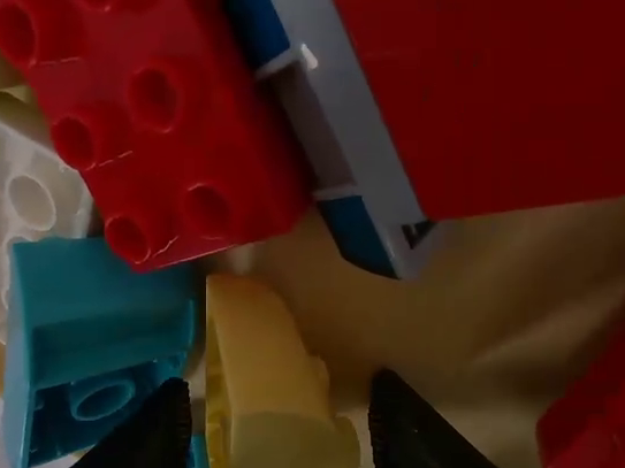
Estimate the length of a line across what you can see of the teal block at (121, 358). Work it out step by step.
Physical span ≈ 3.5 cm
Edge pixels: (5, 352), (187, 362)
Span in pixels = √((187 − 5)² + (362 − 352)²) = 182 px
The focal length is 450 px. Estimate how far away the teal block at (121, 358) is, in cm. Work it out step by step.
Depth = focal length × physical span / span in pixels = 450 × 3.5 / 182 = 8.7 cm
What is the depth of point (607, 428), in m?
0.065
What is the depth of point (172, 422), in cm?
8.0
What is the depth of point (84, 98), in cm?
6.9
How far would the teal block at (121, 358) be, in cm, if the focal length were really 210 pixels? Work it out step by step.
Depth = focal length × physical span / span in pixels = 210 × 3.5 / 182 = 4.0 cm
